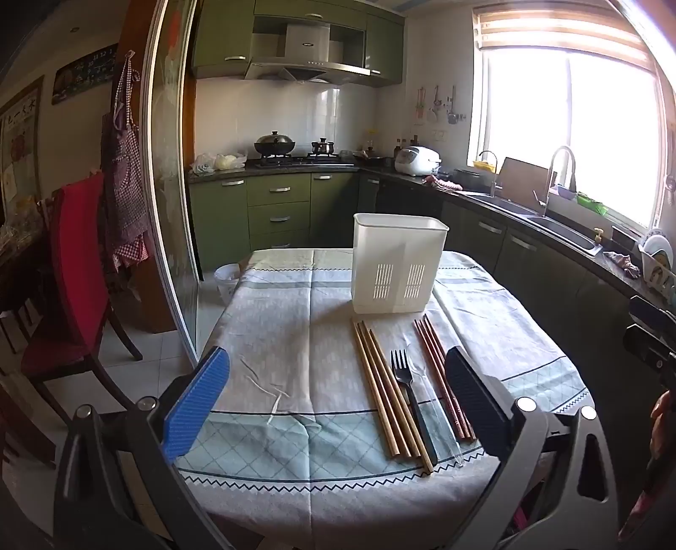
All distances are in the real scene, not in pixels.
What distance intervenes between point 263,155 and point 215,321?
127.4 centimetres

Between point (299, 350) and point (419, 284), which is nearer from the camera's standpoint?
point (299, 350)

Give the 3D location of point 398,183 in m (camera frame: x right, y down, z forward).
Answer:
(0.392, -0.586, 1.521)

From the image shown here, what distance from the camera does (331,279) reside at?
20.98 inches

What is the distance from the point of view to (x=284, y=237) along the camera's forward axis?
1940 millimetres

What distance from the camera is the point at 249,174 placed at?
159.8cm

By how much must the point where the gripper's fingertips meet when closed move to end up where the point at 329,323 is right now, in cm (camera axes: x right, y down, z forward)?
(-1.0, 3.9, 28.4)

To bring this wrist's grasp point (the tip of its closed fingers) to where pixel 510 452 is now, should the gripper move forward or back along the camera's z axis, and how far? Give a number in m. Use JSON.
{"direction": "back", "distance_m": 0.085}

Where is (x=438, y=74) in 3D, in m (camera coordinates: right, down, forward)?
(0.829, -1.641, 1.504)

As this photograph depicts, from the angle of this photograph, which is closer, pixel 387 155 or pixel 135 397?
pixel 135 397

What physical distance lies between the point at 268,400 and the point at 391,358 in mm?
172

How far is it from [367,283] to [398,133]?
2.162m

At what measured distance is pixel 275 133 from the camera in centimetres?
176.7

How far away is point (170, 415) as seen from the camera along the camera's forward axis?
0.061 meters

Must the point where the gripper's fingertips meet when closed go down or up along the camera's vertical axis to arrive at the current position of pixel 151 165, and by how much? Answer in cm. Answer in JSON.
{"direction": "up", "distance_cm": 40.7}

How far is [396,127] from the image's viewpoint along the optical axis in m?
2.063

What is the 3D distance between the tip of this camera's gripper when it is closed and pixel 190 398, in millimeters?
77

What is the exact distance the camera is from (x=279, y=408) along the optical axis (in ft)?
0.886

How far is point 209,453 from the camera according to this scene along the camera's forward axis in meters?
0.204

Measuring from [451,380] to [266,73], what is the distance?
231.8 cm

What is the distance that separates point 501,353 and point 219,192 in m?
1.756

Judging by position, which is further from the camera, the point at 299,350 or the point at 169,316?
the point at 169,316

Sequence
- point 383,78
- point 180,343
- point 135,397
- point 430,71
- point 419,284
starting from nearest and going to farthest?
point 419,284 → point 135,397 → point 180,343 → point 430,71 → point 383,78

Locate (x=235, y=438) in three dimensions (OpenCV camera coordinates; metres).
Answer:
(-0.108, 0.174, 0.226)

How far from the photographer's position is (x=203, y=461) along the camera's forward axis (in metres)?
0.194

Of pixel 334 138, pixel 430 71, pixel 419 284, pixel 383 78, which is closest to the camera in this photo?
pixel 419 284

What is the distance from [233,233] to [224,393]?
1667 mm
